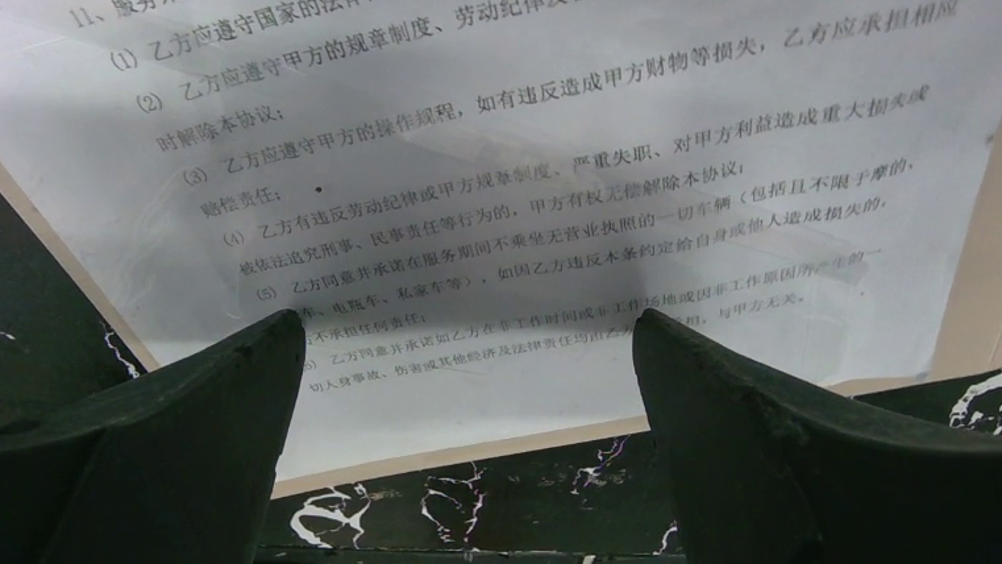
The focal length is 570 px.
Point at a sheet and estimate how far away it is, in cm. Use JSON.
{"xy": [468, 141], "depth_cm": 12.0}
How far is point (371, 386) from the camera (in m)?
0.163
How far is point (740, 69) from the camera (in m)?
0.113
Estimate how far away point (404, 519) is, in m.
0.208
